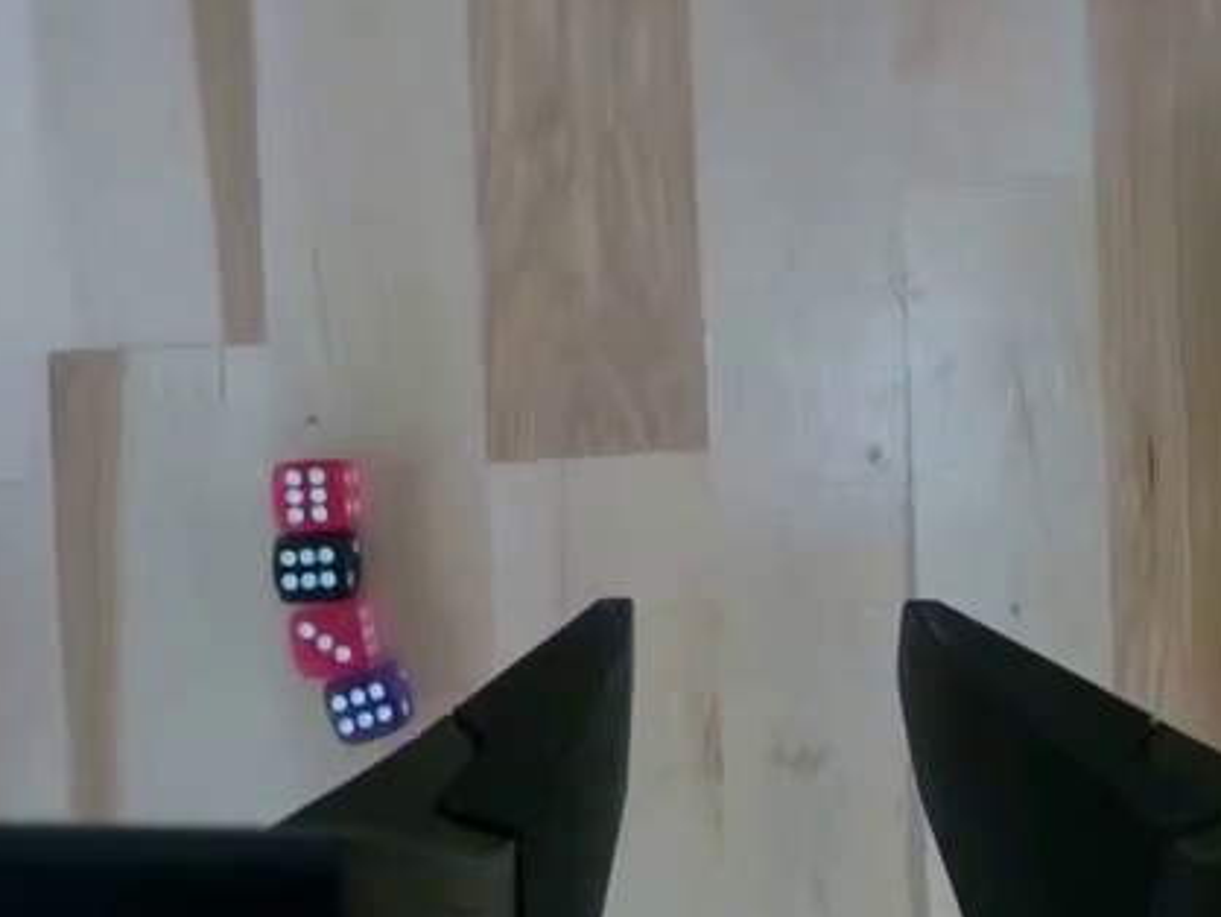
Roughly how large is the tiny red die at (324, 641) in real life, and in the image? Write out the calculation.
Actual size ≈ 1.7 cm
Edge pixels: (290, 648), (379, 630)
Apparent size = √((379 - 290)² + (648 - 630)²) = 91 px
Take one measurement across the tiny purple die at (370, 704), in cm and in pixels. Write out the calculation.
Actual size ≈ 1.5 cm
Edge pixels: (332, 718), (409, 690)
Apparent size = √((409 - 332)² + (718 - 690)²) = 82 px
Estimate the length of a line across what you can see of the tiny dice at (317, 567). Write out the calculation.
Actual size ≈ 1.6 cm
Edge pixels: (276, 570), (360, 564)
Apparent size = √((360 - 276)² + (570 - 564)²) = 84 px
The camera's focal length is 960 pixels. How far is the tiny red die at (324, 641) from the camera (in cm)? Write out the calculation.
Depth = focal length · actual size / apparent size = 960 · 1.7 / 91 = 17.9 cm
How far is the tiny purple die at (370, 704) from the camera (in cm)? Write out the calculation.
Depth = focal length · actual size / apparent size = 960 · 1.5 / 82 = 17.6 cm
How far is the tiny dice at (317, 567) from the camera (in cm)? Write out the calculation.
Depth = focal length · actual size / apparent size = 960 · 1.6 / 84 = 18.3 cm
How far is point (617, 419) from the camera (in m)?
0.20
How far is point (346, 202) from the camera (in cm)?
19.7
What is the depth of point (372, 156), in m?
0.20
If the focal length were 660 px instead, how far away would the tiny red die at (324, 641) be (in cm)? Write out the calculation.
Depth = focal length · actual size / apparent size = 660 · 1.7 / 91 = 12.3 cm
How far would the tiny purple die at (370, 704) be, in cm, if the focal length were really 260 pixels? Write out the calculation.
Depth = focal length · actual size / apparent size = 260 · 1.5 / 82 = 4.8 cm
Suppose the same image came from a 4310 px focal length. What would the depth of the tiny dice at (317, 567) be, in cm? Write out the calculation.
Depth = focal length · actual size / apparent size = 4310 · 1.6 / 84 = 82.1 cm
